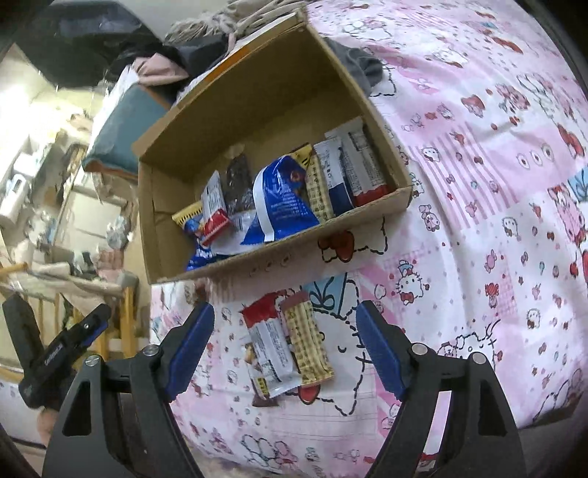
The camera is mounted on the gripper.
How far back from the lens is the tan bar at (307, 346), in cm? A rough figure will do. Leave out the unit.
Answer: 19
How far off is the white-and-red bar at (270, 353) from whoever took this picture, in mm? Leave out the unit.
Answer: 210
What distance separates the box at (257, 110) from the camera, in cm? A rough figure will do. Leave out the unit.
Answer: 24
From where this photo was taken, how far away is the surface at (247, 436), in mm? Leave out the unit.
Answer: 201
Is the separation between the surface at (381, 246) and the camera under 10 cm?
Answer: no
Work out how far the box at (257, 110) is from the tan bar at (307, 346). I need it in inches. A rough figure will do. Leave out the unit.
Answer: 11
